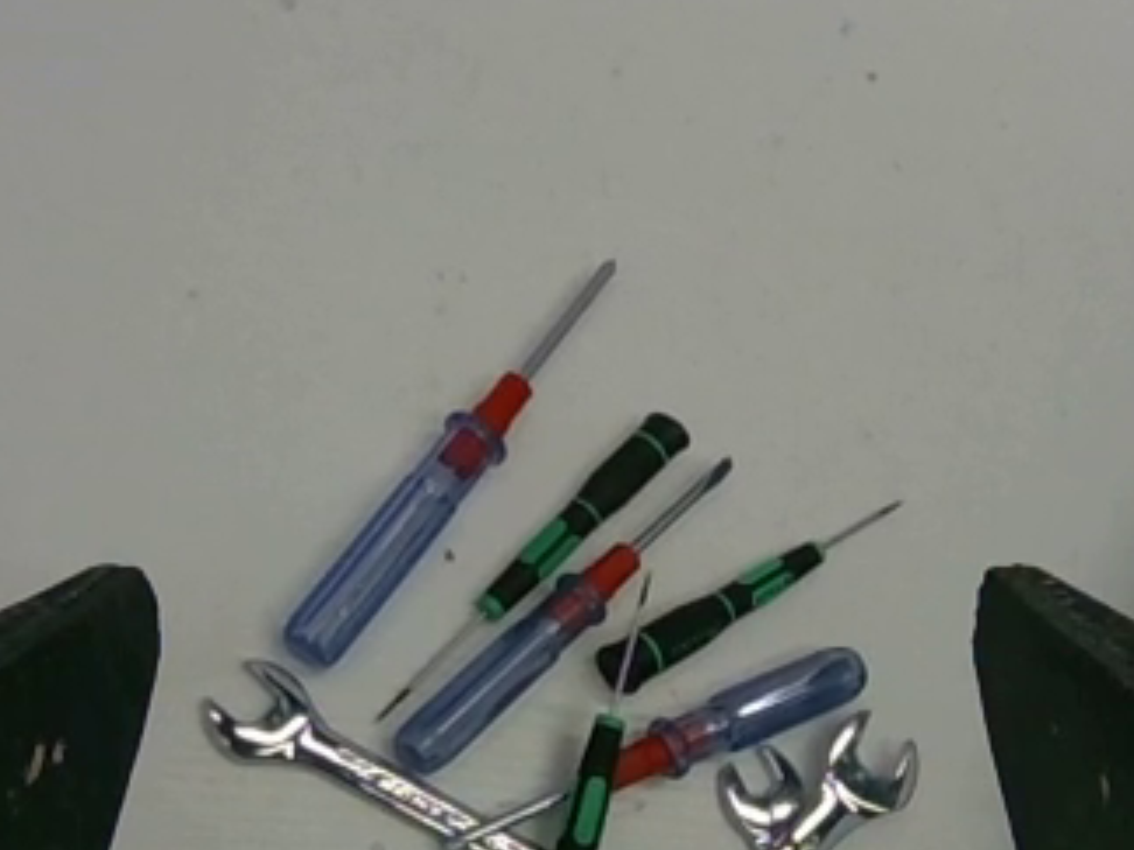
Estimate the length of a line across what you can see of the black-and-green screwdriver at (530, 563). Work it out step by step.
Actual size ≈ 14.5 cm
Edges: (374, 717), (677, 421)
Size in the image = sqrt((677 - 374)^2 + (717 - 421)^2) = 424 px
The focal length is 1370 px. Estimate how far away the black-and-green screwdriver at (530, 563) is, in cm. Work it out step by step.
Depth = focal length * actual size / size in the image = 1370 * 14.5 / 424 = 46.9 cm
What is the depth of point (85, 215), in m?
0.45
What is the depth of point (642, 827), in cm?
43.4
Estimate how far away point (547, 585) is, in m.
0.45
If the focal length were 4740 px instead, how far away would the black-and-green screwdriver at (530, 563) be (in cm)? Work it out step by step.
Depth = focal length * actual size / size in the image = 4740 * 14.5 / 424 = 162.1 cm
